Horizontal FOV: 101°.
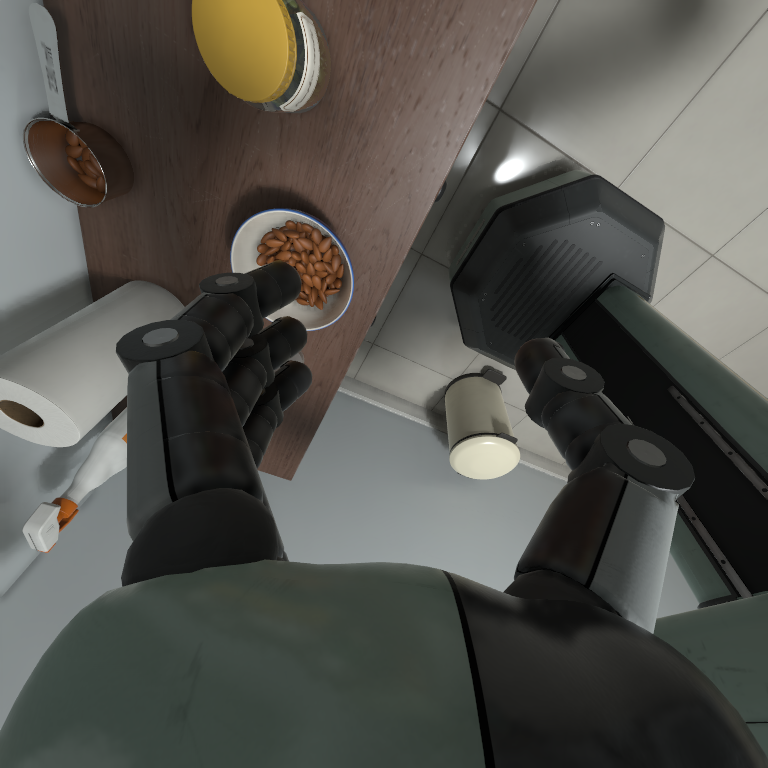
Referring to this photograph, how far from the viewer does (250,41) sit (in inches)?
8.79

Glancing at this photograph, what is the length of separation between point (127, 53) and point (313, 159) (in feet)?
0.650

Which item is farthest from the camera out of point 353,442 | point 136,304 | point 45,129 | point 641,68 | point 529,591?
point 353,442

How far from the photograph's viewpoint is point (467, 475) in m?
1.200

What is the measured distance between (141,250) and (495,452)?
1.062 meters

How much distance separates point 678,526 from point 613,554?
0.617 metres

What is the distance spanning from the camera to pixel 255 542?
1.67 inches

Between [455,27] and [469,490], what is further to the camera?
[469,490]

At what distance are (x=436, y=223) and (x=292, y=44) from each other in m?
0.840

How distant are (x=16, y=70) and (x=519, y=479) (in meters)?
1.705

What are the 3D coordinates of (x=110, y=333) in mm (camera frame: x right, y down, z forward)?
(-341, -63, 394)

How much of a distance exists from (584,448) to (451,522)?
3.856 ft

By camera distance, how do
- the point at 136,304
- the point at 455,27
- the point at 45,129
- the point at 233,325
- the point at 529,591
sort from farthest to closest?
the point at 136,304, the point at 45,129, the point at 455,27, the point at 233,325, the point at 529,591

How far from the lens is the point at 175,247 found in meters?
0.442

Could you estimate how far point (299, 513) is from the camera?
3.058ft

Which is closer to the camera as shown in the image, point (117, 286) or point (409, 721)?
point (409, 721)

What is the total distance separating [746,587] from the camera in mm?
396

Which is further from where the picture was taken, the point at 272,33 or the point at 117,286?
the point at 117,286

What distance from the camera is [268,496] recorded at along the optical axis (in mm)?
927

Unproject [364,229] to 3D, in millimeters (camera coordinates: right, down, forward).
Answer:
(-25, -198, 405)

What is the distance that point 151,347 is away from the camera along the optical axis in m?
0.069

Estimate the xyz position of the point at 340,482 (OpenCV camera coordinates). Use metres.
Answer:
(-0.146, 0.331, 1.060)

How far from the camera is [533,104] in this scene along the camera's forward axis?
798 mm
